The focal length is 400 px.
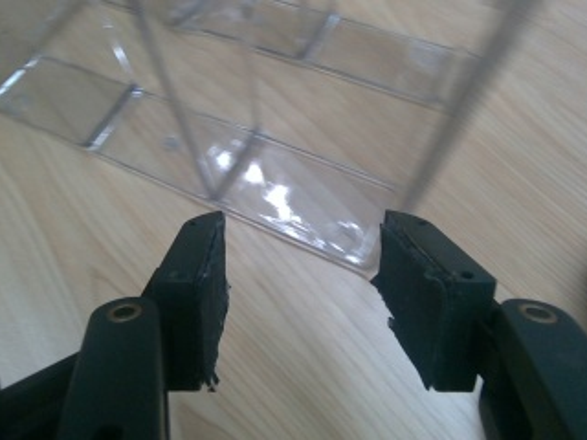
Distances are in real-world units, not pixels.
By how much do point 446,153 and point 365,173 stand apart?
42 mm

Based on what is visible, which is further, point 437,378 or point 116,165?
point 116,165

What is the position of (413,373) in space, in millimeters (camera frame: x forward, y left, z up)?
(160, -47, -60)

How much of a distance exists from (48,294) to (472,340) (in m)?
0.18

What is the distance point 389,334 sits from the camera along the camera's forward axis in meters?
0.17

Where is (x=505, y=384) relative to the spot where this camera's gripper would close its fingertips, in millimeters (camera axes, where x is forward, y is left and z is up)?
(-48, -32, -20)

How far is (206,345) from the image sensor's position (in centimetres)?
7.7

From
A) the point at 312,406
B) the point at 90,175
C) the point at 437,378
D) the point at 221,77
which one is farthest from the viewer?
the point at 221,77

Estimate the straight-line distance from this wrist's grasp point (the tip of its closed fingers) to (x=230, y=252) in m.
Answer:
0.08

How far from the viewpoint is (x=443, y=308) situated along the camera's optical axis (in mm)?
73

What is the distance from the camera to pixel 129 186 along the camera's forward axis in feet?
0.65

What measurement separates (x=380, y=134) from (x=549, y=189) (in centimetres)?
8.2

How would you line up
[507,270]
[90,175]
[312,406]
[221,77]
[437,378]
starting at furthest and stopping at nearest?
[221,77] → [90,175] → [507,270] → [312,406] → [437,378]

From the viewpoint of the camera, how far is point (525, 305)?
0.07 meters

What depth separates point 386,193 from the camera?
0.635 ft

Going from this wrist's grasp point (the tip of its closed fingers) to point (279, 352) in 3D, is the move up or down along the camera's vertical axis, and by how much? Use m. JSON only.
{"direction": "down", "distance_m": 0.048}

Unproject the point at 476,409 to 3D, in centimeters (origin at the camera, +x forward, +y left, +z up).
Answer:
(15.4, -6.9, -7.2)

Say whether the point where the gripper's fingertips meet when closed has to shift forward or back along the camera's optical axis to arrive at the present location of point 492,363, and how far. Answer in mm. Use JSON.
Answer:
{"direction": "back", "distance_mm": 44}

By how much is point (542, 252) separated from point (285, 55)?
166 millimetres

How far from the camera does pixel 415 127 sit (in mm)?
210

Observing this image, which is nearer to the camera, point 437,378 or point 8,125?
point 437,378

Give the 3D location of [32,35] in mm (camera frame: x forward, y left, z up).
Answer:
(246, 169, 119)

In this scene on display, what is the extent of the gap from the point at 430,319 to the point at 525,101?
18.6 centimetres

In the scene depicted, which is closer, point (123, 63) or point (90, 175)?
point (90, 175)

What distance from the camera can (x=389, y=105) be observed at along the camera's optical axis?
0.22m

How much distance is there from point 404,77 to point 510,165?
0.07 m

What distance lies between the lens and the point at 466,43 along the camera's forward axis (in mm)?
234
